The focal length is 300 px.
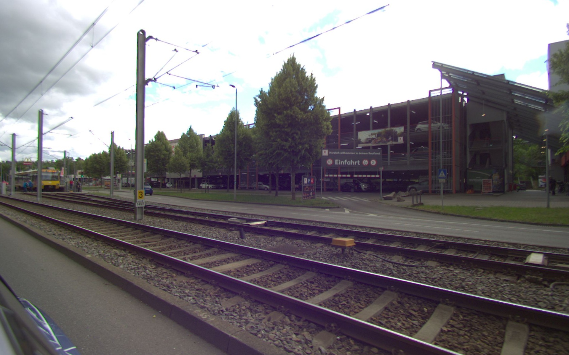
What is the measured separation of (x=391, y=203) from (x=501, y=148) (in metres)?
20.3

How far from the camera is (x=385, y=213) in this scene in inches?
741

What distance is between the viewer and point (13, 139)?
1424 inches

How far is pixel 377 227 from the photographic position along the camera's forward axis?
1012 centimetres

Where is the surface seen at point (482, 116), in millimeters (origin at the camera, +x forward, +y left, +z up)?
(35865, -24484, 7047)

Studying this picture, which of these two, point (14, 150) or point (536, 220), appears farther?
point (14, 150)

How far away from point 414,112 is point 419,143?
4058 millimetres

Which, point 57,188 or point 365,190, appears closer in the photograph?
point 365,190

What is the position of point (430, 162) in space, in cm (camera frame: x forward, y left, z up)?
(3376, -1719, 154)

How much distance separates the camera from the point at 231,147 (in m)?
34.3

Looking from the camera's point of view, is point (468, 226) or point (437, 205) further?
point (437, 205)

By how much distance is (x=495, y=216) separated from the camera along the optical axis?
15.4 meters

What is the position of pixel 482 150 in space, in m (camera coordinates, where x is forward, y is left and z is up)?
(35.95, -24.62, 3.09)

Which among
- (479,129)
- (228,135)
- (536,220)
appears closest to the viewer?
(536,220)

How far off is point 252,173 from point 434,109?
31.1 meters

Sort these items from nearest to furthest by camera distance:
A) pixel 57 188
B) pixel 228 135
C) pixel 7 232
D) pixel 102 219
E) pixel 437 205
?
pixel 7 232, pixel 102 219, pixel 437 205, pixel 228 135, pixel 57 188

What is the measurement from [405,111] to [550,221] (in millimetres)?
27186

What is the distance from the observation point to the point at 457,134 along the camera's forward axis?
33350 millimetres

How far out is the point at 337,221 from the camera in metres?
11.9

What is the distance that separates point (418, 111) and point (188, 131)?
36.4 metres

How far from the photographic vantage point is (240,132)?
34.6 metres

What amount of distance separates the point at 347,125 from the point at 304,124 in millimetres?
21984

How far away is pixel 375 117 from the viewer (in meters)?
41.7
